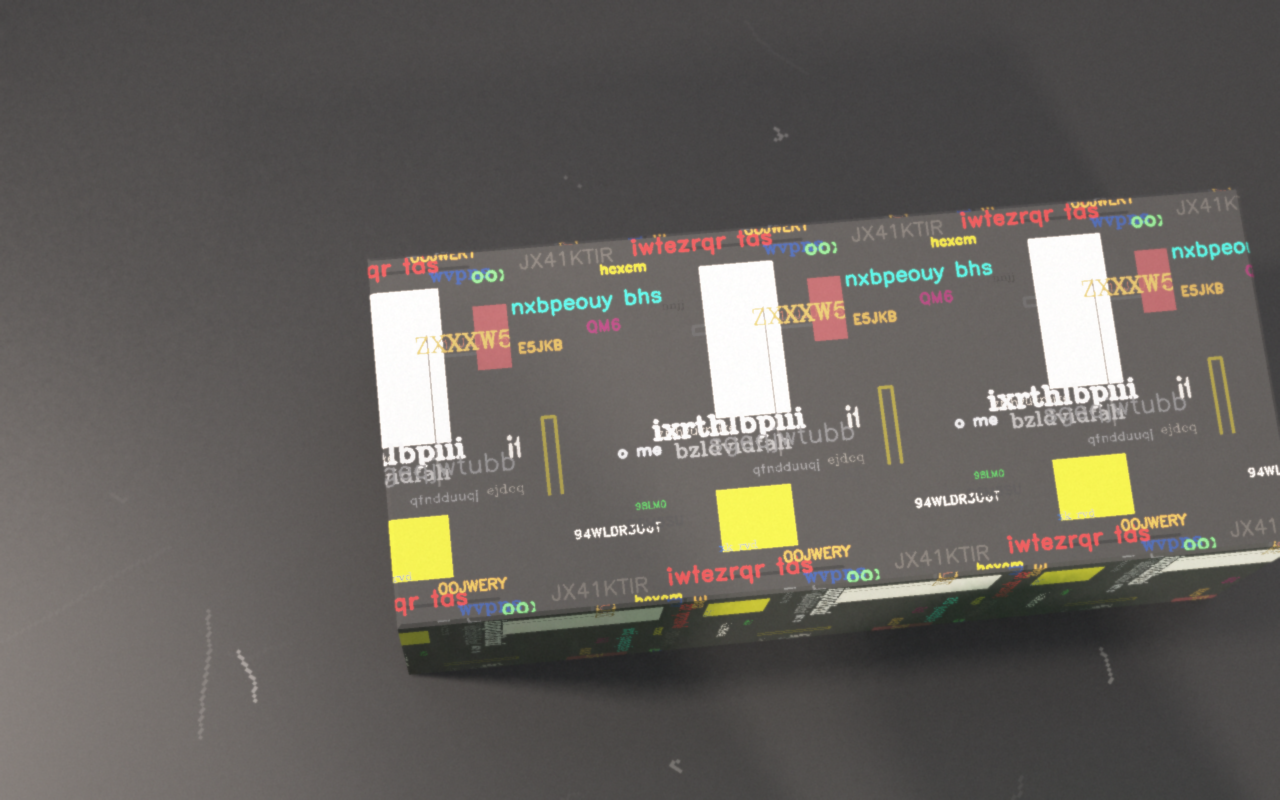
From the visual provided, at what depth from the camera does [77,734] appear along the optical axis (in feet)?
1.760

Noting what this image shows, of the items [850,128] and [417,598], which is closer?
[417,598]

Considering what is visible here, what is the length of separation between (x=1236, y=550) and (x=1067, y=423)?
0.043m

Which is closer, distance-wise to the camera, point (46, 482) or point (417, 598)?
point (417, 598)

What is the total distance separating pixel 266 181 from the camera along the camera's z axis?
22.49 inches

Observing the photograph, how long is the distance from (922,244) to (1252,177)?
120 mm

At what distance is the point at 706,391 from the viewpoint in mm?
497

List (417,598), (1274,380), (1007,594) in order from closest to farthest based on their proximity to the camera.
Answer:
(417,598) → (1007,594) → (1274,380)

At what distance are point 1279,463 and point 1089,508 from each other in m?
0.041

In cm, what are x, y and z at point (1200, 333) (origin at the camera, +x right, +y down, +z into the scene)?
(11.7, -1.4, 50.6)

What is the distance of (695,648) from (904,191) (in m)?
0.121

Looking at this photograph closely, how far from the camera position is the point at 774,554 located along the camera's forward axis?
489mm

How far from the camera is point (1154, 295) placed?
1.665 ft

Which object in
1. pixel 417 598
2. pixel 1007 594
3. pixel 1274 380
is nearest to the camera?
pixel 417 598

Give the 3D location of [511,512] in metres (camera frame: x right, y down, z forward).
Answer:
(-0.026, 0.023, 0.488)

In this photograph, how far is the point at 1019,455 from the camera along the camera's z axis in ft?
1.631

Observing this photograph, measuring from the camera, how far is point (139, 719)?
1.765ft

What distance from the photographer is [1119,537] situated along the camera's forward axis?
1.621ft

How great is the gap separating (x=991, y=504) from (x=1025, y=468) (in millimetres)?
11

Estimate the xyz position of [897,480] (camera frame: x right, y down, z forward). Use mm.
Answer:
(52, 16, 494)

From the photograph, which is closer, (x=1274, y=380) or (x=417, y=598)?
(x=417, y=598)

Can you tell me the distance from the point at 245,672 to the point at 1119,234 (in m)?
0.214

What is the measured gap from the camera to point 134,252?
56.5 cm
